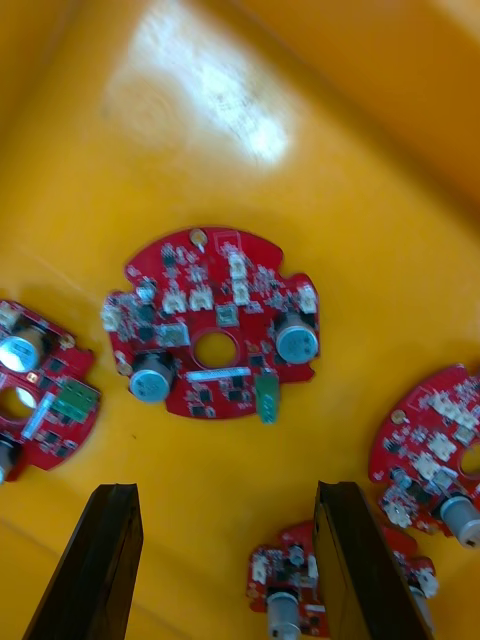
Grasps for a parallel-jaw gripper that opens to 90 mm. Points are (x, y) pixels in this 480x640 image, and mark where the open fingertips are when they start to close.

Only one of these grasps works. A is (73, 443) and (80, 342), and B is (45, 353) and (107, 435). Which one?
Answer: A

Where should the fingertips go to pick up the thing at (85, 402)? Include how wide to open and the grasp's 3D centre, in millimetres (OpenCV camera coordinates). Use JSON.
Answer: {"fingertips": [[67, 420], [89, 371]], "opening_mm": 31, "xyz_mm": [-70, 40, 180]}

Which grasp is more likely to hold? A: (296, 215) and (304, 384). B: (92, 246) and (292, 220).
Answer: A

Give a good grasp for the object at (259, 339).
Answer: [[167, 404], [170, 205]]

